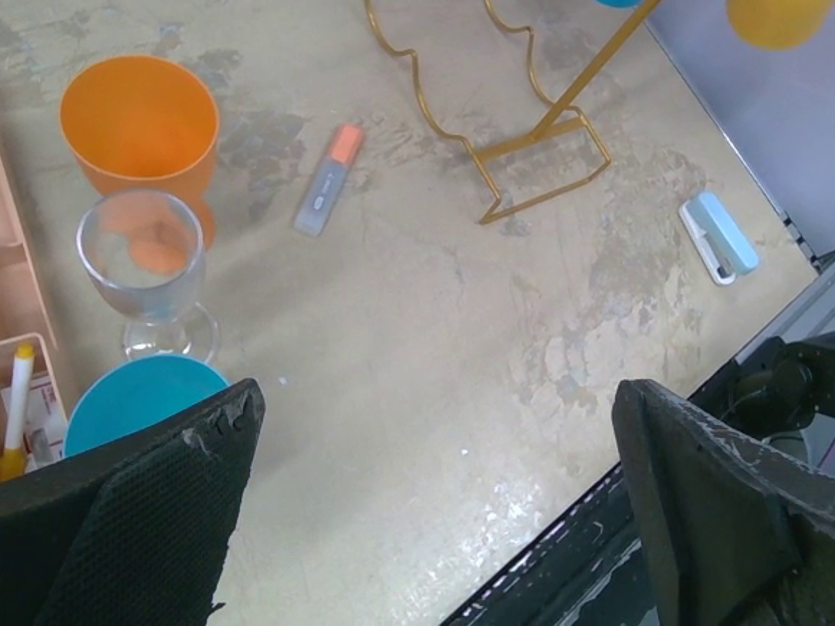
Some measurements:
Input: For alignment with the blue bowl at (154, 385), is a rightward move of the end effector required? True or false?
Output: False
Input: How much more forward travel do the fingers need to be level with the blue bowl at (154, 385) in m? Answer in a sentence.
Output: Only counting the approach direction, the blue bowl at (154, 385) is forward of the fingertip plane by 0.101 m.
